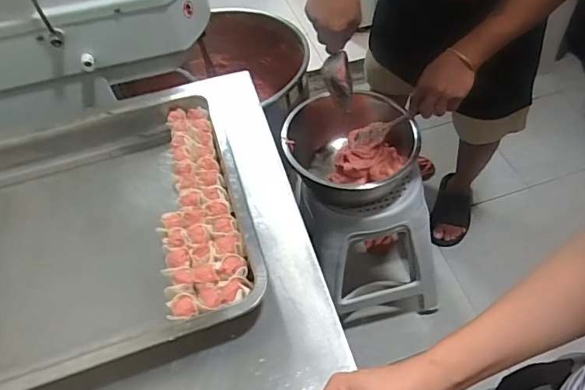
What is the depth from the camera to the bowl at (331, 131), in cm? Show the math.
Opposite edges: (280, 140), (420, 140)
Physical span across the line of sight ≈ 31.0 cm
Span in the image = 420 − 280 = 140 px
Focal length ≈ 480 px
Distance from the camera = focal length × physical span ÷ span in the image = 480 × 31.0 ÷ 140 = 106.3 cm
